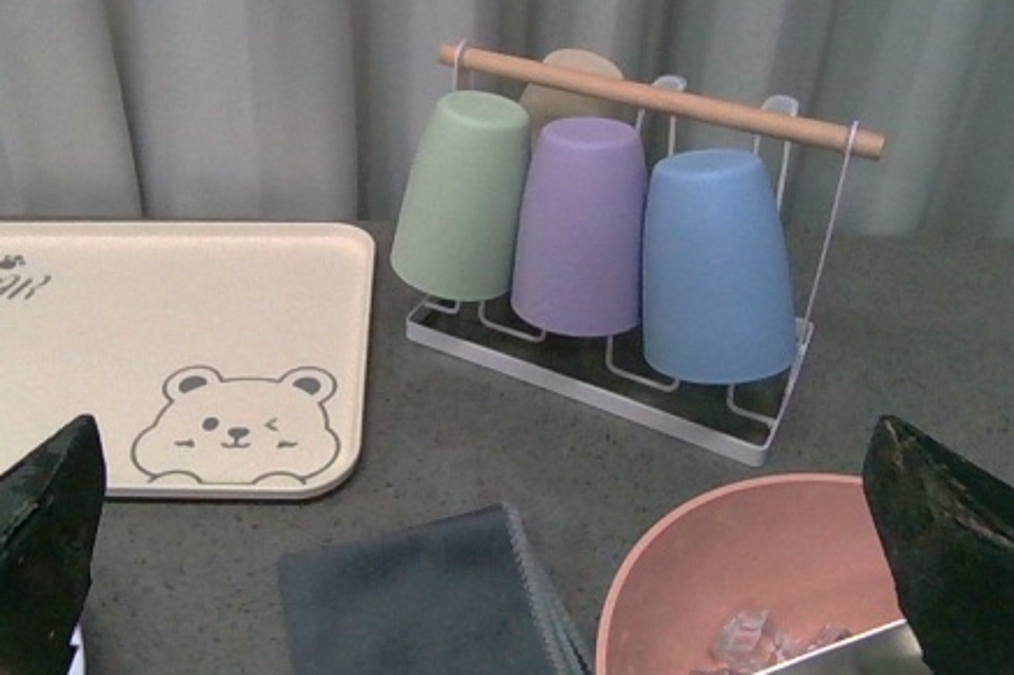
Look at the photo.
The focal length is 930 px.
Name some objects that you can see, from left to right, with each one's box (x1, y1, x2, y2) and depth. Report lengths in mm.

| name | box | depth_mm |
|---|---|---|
| green cup | [390, 90, 529, 302] | 523 |
| cup drying rack | [406, 44, 884, 466] | 518 |
| purple cup | [510, 116, 647, 336] | 496 |
| blue cup | [643, 148, 798, 385] | 455 |
| clear ice cube | [712, 610, 773, 675] | 359 |

